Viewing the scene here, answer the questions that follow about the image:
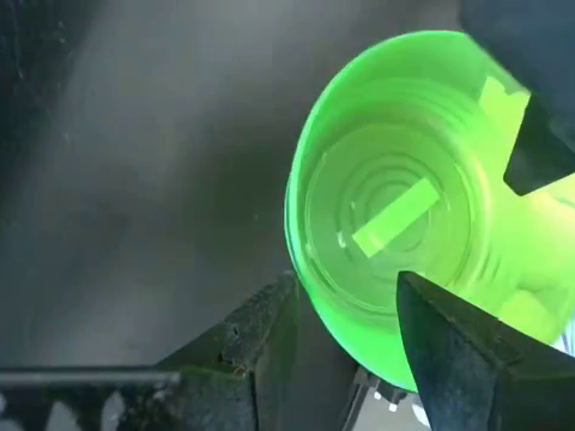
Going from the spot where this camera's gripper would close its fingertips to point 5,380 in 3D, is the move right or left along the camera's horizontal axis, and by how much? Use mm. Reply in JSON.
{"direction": "left", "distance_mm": 44}

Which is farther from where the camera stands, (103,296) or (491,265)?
(103,296)

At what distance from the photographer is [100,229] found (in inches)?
9.51

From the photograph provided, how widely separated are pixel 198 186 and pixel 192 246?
4.0 cm

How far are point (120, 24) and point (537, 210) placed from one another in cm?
24.4

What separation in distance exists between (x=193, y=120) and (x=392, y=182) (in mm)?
148

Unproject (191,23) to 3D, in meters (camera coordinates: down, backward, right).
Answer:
(-0.122, -0.250, -0.060)

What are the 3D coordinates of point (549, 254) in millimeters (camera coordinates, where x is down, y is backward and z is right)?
(15, -143, 102)

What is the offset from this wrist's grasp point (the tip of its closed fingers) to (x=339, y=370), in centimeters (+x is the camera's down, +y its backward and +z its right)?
(10.6, -20.2, 2.5)

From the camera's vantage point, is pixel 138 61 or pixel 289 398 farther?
pixel 289 398

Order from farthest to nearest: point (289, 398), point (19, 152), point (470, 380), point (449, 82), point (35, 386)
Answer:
point (289, 398) → point (19, 152) → point (449, 82) → point (470, 380) → point (35, 386)

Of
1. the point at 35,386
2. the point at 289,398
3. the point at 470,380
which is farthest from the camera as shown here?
the point at 289,398

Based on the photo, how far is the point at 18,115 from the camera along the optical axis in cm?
22.2

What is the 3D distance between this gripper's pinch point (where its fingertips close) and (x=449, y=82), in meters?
0.089

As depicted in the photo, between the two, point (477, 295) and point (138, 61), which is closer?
point (477, 295)

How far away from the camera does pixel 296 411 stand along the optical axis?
0.301m

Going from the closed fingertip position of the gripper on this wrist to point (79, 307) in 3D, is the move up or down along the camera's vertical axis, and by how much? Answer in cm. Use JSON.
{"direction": "down", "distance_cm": 3.5}

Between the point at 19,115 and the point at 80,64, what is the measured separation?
0.044m

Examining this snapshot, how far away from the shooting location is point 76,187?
0.772 feet

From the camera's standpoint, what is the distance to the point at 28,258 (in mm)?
230

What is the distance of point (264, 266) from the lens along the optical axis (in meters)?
0.279

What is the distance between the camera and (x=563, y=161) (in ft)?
0.415

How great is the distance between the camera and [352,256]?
6.24 inches

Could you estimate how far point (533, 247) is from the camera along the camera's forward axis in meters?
0.147

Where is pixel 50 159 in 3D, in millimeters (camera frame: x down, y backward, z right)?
(-32, -230, -134)

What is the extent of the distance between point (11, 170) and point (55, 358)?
0.368 feet

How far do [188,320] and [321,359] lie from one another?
0.110 meters
